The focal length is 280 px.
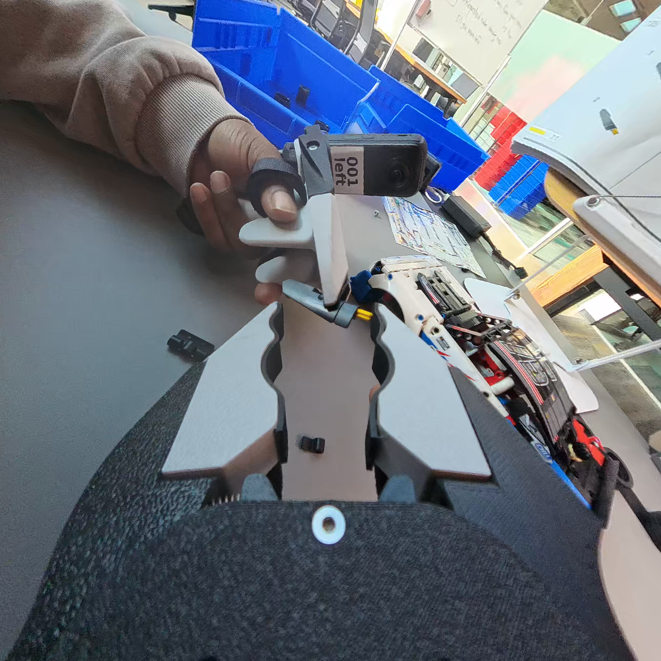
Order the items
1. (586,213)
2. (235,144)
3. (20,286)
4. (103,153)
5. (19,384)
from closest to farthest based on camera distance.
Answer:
(19,384) < (20,286) < (235,144) < (103,153) < (586,213)

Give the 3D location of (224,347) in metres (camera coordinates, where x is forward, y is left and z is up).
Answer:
(0.100, 0.038, -0.006)

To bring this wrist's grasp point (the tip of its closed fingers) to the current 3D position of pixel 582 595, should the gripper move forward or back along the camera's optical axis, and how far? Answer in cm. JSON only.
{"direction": "back", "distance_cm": 10.8}

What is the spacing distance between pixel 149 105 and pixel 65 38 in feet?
0.239

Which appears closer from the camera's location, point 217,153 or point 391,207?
point 217,153

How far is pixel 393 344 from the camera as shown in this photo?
0.102 meters

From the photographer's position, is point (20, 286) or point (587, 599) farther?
point (20, 286)

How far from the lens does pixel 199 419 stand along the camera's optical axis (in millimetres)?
73

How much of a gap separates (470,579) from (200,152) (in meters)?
0.272

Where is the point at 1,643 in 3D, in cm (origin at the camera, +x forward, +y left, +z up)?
(9.4, 11.1, -10.6)

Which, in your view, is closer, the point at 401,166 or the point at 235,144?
the point at 235,144

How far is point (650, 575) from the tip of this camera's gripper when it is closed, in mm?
393

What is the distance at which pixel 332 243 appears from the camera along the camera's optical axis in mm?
144

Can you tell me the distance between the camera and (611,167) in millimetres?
290

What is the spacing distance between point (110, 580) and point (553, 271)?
459.8 centimetres

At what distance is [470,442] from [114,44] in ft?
1.065

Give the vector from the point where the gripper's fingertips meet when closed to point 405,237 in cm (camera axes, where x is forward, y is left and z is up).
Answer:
(28.0, -11.7, 13.2)

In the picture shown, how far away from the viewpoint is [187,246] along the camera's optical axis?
22.8 cm

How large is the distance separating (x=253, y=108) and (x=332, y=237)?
34.9 cm

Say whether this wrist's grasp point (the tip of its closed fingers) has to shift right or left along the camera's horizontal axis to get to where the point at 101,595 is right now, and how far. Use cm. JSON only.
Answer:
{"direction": "left", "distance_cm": 3.5}

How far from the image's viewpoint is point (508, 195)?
4286mm

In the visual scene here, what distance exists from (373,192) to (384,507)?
0.817ft

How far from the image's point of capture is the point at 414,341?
10.4 cm

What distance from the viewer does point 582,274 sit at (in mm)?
2043

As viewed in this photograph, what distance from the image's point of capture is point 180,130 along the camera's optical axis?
208 millimetres

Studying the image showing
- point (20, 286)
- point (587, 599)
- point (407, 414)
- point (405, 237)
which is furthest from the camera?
point (405, 237)

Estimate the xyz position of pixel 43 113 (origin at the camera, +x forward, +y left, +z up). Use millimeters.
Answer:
(230, 238, 180)
